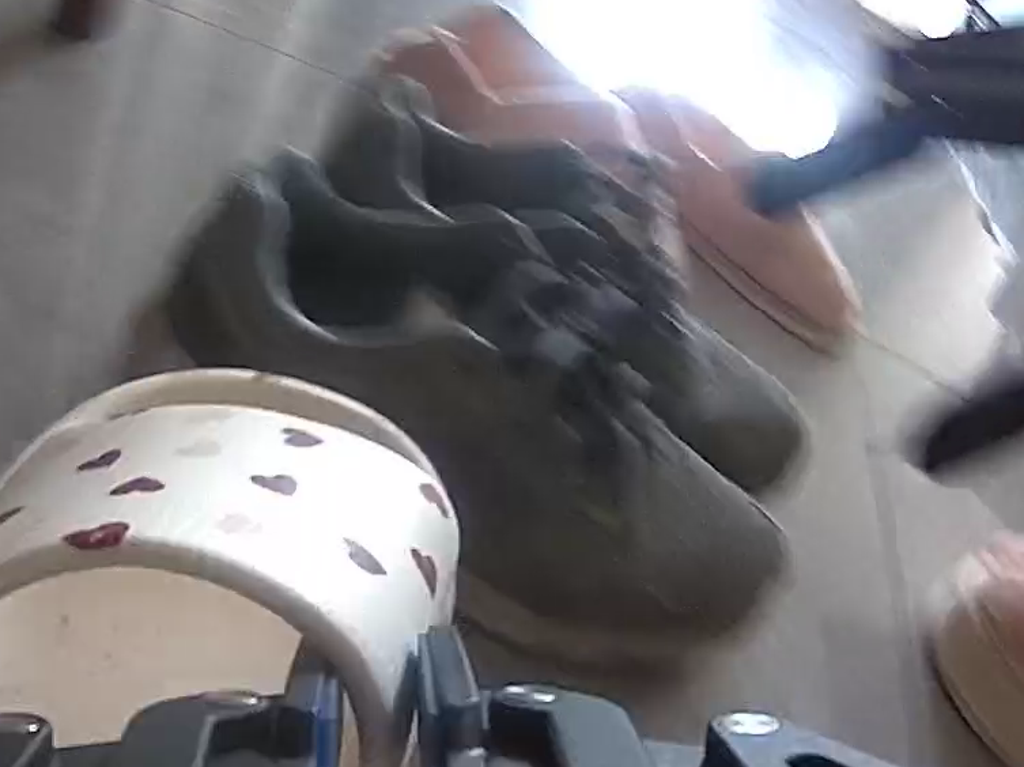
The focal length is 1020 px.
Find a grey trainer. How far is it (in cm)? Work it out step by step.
Position in the image: (604, 541)
Opposite edges: (246, 175), (732, 629)
Apparent span = √((732 − 246)² + (629 − 175)²) = 665 px
Actual span ≈ 23.4 cm
Distance from the camera = focal length × actual span ÷ apparent span = 1020 × 23.4 ÷ 665 = 35.9 cm
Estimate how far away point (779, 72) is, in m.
1.042
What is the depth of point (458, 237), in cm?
35.3
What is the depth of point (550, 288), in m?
0.356
